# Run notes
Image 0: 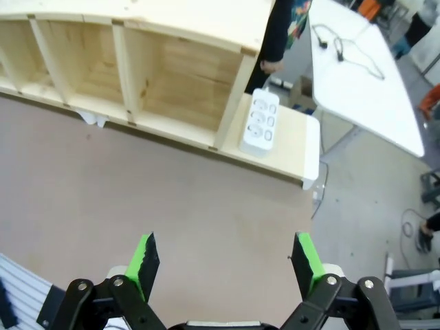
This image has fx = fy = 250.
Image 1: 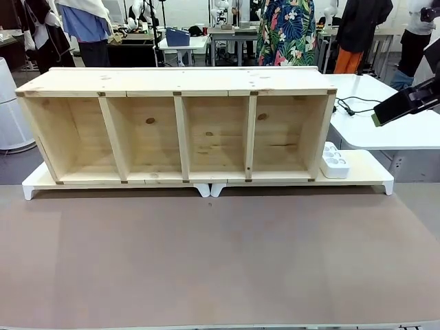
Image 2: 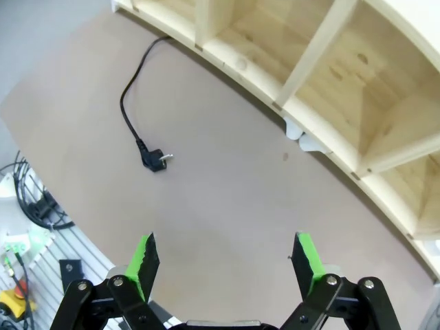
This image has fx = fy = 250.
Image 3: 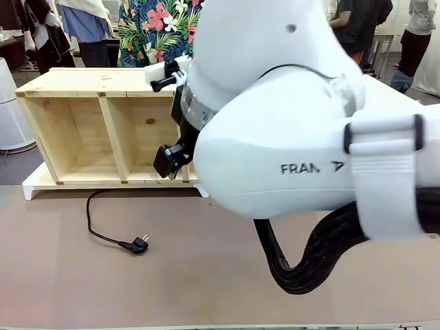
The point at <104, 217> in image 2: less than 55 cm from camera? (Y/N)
Y
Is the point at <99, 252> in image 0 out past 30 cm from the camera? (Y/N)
Y
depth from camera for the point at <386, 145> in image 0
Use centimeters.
206.4 cm
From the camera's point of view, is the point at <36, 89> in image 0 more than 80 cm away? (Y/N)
N
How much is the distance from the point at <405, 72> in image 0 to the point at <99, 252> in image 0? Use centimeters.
445.9 cm
